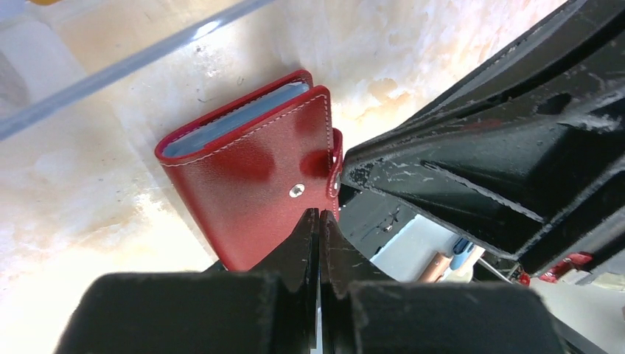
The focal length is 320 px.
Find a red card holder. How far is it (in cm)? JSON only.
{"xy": [261, 175], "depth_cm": 14.1}
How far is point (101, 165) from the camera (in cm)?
11.3
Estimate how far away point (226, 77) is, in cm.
12.8
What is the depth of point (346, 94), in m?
0.182
